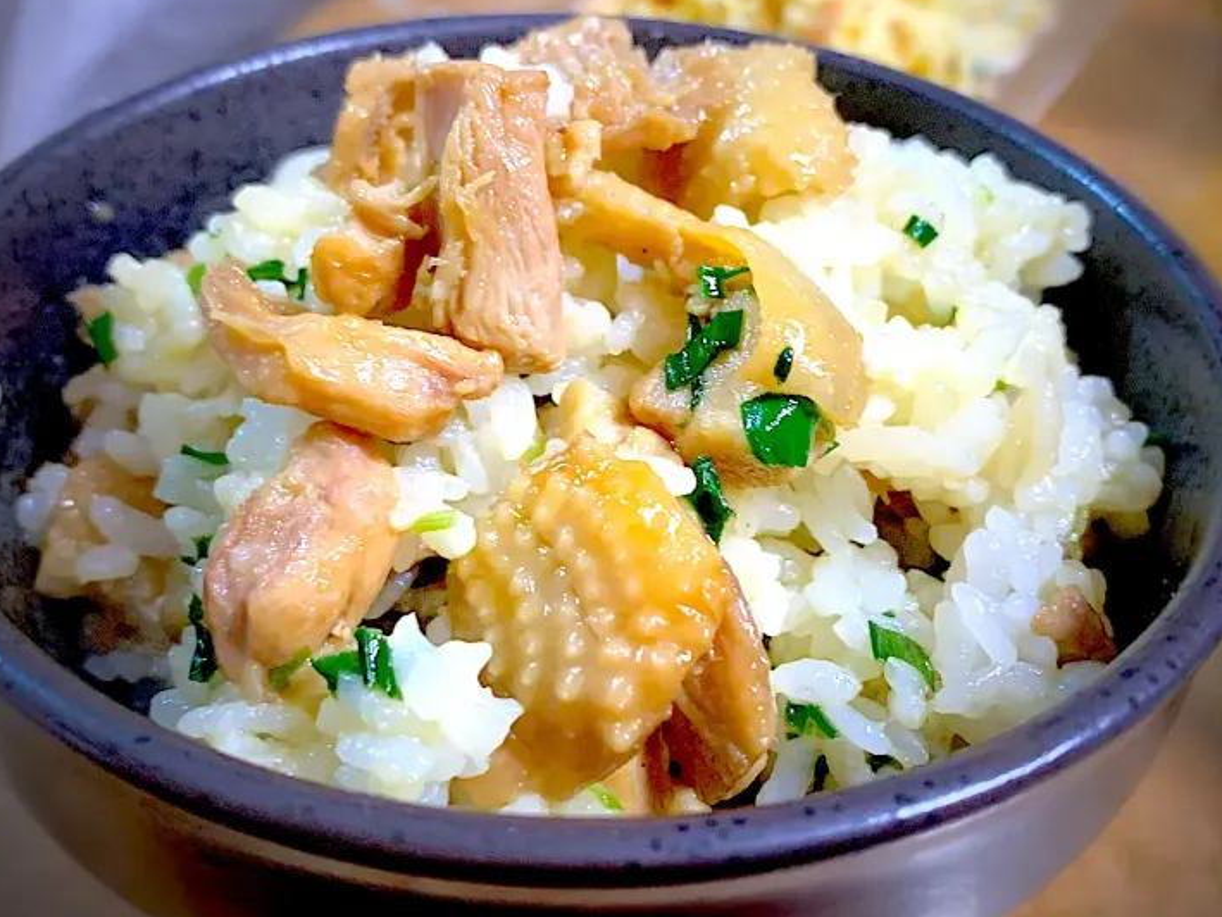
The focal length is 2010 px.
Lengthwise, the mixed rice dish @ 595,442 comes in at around 10.6 centimeters.
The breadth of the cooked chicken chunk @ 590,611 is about 2.3 centimeters.
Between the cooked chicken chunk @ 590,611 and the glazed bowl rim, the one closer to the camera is the glazed bowl rim.
